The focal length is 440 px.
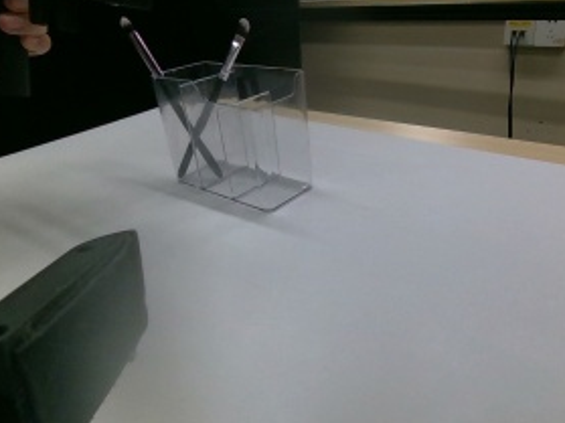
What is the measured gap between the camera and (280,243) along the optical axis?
31.0 centimetres

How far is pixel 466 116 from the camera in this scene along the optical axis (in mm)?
1457

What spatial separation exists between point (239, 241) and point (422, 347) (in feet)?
0.506

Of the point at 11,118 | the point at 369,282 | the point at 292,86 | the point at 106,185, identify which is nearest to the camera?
the point at 369,282

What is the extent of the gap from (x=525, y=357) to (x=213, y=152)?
0.265 meters

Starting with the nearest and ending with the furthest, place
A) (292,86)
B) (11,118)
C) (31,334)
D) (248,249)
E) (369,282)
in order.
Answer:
(31,334), (369,282), (248,249), (292,86), (11,118)

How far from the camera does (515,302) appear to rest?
0.750ft

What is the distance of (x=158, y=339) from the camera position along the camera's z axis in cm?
24.2

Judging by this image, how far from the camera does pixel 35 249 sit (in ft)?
1.133

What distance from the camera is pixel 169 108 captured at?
381mm

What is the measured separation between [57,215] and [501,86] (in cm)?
136.3

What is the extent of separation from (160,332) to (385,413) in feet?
0.421

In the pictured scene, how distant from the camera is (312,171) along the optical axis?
0.417m

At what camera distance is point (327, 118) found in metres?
0.630

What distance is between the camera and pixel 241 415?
0.631 ft

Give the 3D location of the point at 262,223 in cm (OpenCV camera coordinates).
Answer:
(-1.5, 0.9, 34.1)

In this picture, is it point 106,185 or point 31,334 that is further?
point 106,185

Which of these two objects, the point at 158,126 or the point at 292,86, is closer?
the point at 292,86

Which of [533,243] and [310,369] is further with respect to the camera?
[533,243]

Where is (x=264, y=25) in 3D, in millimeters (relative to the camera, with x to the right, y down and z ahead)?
(-49, -525, 1250)

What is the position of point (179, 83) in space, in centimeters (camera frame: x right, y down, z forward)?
(-8.1, -10.1, 35.6)

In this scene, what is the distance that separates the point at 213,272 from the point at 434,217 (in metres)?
0.162

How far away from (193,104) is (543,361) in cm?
29.3
